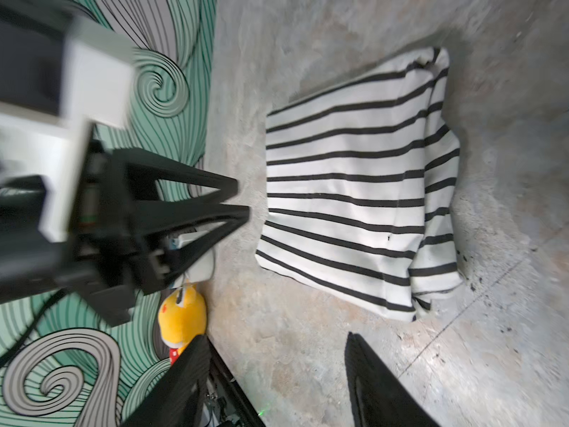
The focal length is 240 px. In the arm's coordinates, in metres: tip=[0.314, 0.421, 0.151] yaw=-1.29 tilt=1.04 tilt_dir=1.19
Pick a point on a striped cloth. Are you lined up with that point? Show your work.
Striped cloth: at (364, 147)
Where the gripper would land, going straight down: (418, 294)
Offset right in the picture ≈ -0.041 m
Offset up in the picture ≈ 0.114 m
Picture right, in the arm's axes = (cos(yaw), sin(yaw)) = (cos(-1.29), sin(-1.29)) = (0.277, -0.961)
Picture up, in the arm's axes = (-sin(yaw), cos(yaw)) = (0.961, 0.277)
Move = offset right · picture right + offset up · picture up = -0.041 · (0.277, -0.961) + 0.114 · (0.961, 0.277) = (0.098, 0.071) m
Target = tip + move = (0.314, 0.421) + (0.098, 0.071) = (0.412, 0.492) m
Length of the move = √(0.098² + 0.071²) = 0.121 m
Lined up (within 0.02 m)? 0.121 ≥ 0.02, so no
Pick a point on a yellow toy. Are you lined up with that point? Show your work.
Yellow toy: at (181, 316)
Where the gripper would land, going straight down: (418, 294)
Offset right in the picture ≈ -0.384 m
Offset up in the picture ≈ -0.102 m
Picture right, in the arm's axes = (cos(yaw), sin(yaw)) = (cos(-1.29), sin(-1.29)) = (0.277, -0.961)
Picture up, in the arm's axes = (-sin(yaw), cos(yaw)) = (0.961, 0.277)
Move = offset right · picture right + offset up · picture up = -0.384 · (0.277, -0.961) + (-0.102) · (0.961, 0.277) = (-0.204, 0.341) m
Target = tip + move = (0.314, 0.421) + (-0.204, 0.341) = (0.110, 0.762) m
Length of the move = √((-0.204)² + 0.341²) = 0.397 m
Lined up (within 0.02 m)? 0.397 ≥ 0.02, so no
